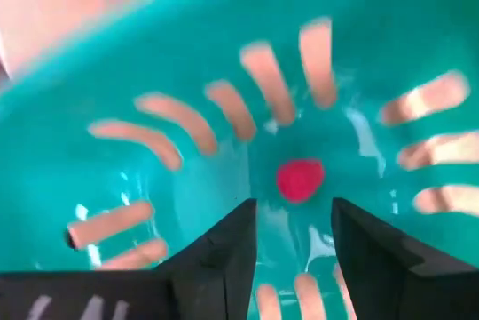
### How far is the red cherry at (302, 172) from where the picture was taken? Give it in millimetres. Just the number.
182

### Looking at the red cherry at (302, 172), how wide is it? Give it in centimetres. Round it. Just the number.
3

